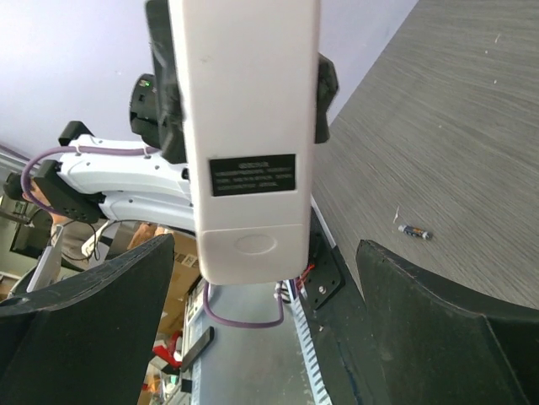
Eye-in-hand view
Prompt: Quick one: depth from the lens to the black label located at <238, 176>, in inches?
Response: 5.5 inches

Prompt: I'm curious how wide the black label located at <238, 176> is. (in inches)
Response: 0.6 inches

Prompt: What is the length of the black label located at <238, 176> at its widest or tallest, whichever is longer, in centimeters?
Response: 3.5 centimeters

